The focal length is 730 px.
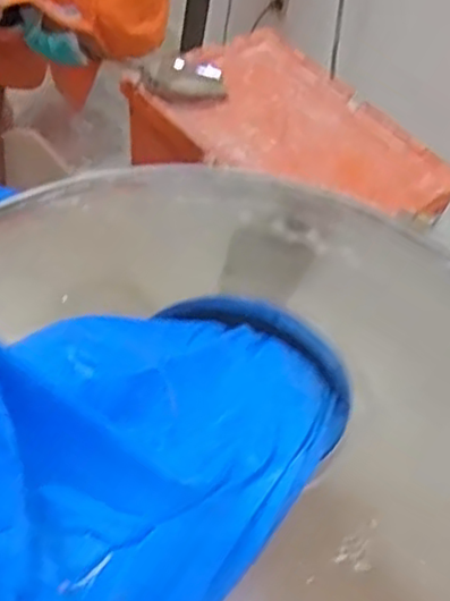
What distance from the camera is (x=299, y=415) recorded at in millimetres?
644

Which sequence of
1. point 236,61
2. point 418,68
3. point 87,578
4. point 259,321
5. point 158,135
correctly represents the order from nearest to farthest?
point 87,578
point 259,321
point 158,135
point 236,61
point 418,68

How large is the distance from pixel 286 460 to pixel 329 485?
4.7cm

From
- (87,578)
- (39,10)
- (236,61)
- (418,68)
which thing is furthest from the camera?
(418,68)

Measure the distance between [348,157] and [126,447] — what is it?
3.914ft

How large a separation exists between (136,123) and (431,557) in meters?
1.213

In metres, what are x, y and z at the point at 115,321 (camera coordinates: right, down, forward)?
(-0.097, 0.019, 0.641)

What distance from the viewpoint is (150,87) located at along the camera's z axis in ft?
5.253

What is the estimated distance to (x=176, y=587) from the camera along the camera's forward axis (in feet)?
1.612

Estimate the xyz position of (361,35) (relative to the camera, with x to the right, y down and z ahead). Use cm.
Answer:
(42.6, -83.4, 251.2)

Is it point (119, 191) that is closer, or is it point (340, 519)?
point (340, 519)

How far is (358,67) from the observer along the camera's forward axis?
2610 mm

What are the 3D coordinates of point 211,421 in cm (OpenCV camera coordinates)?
(-1.1, 9.7, 58.0)

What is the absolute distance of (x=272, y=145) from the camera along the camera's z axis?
5.195 ft

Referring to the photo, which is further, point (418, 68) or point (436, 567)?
point (418, 68)

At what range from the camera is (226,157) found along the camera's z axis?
1526mm

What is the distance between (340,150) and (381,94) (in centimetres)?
118.1

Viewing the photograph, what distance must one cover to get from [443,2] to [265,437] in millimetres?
2263

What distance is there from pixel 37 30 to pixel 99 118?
4.162 ft

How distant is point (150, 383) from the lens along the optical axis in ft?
1.848

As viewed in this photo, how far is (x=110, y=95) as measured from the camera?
241.4cm

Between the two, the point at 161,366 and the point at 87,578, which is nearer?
the point at 87,578

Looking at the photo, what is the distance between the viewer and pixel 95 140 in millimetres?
2464
